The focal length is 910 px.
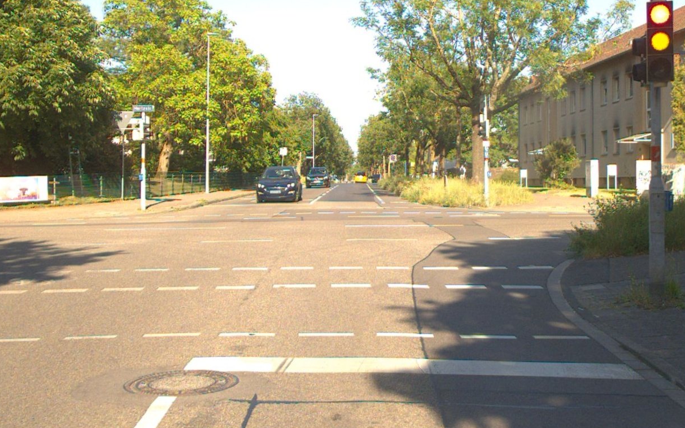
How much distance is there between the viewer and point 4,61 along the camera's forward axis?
2942 cm

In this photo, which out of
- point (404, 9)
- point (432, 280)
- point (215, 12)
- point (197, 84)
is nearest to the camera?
point (432, 280)

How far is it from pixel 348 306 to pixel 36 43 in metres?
25.1

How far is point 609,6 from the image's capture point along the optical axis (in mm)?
36143

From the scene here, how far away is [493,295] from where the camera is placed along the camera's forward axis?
10518 mm

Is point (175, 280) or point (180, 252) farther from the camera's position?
point (180, 252)

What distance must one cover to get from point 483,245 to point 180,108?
36.1 metres

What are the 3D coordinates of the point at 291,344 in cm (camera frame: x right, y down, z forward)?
(-42, 103, 770)

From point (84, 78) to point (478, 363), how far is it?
1079 inches

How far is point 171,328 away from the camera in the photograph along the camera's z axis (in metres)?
8.59

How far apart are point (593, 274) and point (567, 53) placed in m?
27.2

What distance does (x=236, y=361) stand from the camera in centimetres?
701

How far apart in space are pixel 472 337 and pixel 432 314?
3.76ft

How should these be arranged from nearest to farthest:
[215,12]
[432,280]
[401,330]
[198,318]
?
[401,330]
[198,318]
[432,280]
[215,12]

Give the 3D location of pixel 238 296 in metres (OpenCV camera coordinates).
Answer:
(-1.20, 0.90, 10.62)

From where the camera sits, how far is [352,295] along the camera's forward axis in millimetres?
10472

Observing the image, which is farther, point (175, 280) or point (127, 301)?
point (175, 280)

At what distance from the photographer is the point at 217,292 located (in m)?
11.0

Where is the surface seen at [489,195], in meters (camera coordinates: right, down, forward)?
(5.32, -0.65, 32.75)

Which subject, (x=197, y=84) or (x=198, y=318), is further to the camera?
(x=197, y=84)

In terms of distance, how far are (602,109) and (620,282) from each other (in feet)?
142

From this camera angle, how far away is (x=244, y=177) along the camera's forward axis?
70864 mm

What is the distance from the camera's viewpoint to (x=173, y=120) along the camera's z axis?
2151 inches
